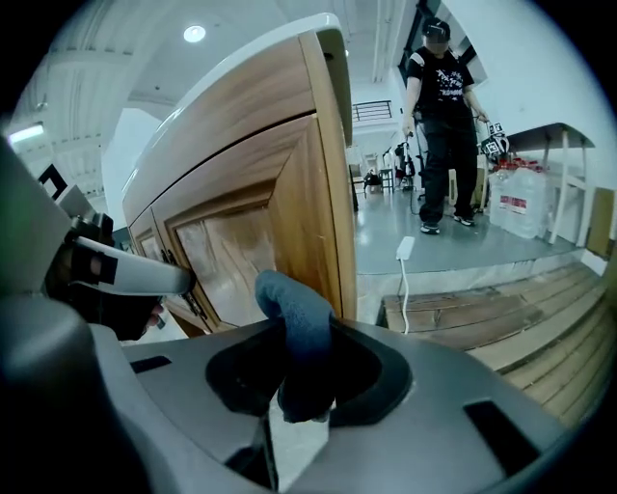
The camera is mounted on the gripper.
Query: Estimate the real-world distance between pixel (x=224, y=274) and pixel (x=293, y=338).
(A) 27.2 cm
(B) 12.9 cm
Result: B
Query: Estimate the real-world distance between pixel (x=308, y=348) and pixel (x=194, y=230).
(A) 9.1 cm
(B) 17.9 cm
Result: B
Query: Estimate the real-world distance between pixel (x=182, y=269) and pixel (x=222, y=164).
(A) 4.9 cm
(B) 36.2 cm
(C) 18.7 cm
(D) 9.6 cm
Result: D
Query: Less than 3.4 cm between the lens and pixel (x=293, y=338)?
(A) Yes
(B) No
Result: B
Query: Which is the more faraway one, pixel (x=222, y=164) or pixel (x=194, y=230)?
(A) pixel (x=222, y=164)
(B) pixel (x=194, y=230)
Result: B
